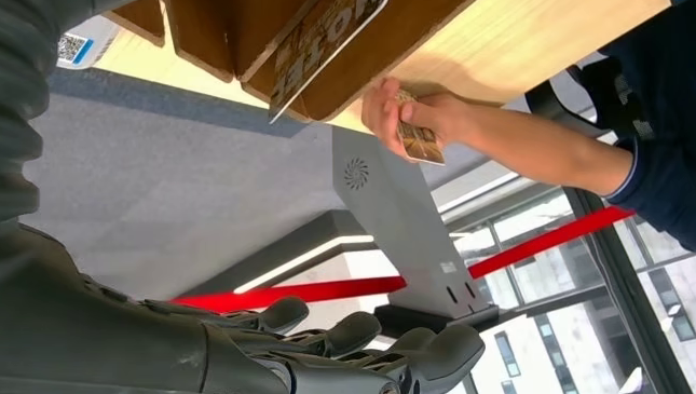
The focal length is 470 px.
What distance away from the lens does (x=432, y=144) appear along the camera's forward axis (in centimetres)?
44.1

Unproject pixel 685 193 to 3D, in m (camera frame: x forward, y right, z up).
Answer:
(0.598, 0.440, 0.004)

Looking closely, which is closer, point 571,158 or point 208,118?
point 571,158

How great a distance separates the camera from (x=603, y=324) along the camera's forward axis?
3.424m

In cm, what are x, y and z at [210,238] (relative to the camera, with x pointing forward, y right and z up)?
(329.3, -97.1, -29.2)

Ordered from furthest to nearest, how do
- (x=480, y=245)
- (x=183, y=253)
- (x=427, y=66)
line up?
(x=480, y=245), (x=183, y=253), (x=427, y=66)

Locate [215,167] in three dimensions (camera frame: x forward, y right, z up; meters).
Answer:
(2.304, -0.655, 0.143)

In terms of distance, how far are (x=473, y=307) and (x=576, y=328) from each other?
2.812 metres

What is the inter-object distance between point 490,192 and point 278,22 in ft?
13.668

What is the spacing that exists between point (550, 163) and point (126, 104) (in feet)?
4.980

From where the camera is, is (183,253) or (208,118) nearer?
(208,118)

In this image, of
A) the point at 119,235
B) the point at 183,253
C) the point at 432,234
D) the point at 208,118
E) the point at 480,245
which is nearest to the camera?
the point at 432,234

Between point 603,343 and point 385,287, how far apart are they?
2.913 meters

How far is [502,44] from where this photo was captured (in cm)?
44.4

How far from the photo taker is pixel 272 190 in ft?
9.175

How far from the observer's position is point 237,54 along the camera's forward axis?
0.549 feet

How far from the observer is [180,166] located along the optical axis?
7.172 feet

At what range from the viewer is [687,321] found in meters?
3.137

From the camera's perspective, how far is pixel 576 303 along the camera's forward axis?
140.13 inches

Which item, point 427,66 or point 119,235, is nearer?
point 427,66

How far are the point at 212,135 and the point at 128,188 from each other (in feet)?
1.910

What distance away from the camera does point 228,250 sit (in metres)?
3.712

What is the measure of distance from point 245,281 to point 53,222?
1864mm
